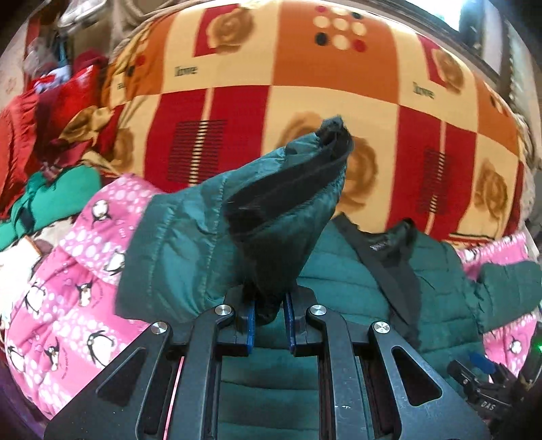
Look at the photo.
[request] Note to self: check how much farther the surface at 379,143 is from the camera than the surface at 298,233.
Options: 0.269m | 0.539m | 2.152m | 1.077m
[reply] 0.269m
[request] Tell me the distance between the camera and the surface at 88,199.
Options: 0.183m | 0.290m
[reply] 0.290m
[request] Give me the depth of the surface at 396,96.
Options: 0.303m | 0.152m
[reply] 0.303m
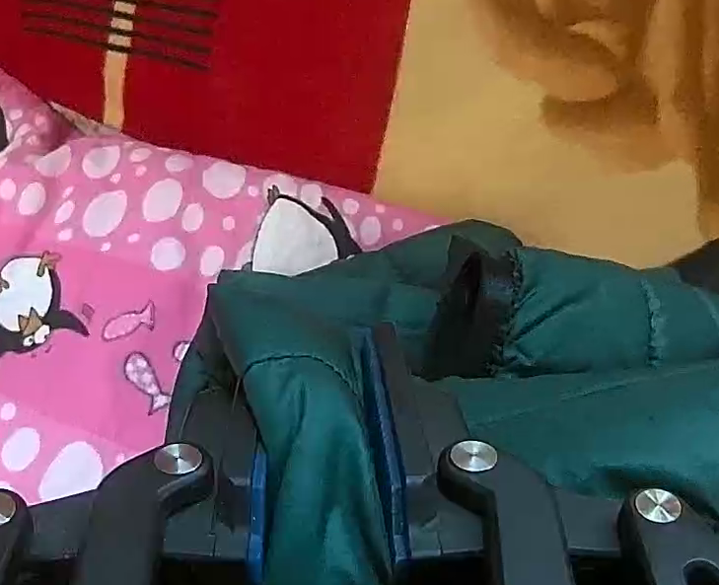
[request] Tell me the distance between the camera and the surface at 566,184.
Options: 0.246m | 0.508m
[reply] 0.246m
[request] Give me the depth of the surface at 538,73.
Options: 0.230m | 0.413m
[reply] 0.230m
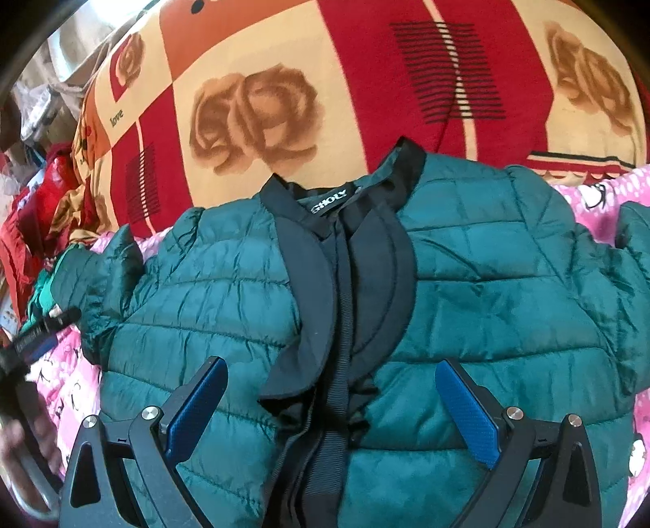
[request] Tell me the distance between the camera and the surface at 495,127.
Options: 0.347m | 0.183m
[reply] 0.183m
[request] Give me the depth of the surface at 397,140.
Options: 0.451m | 0.224m
[reply] 0.224m
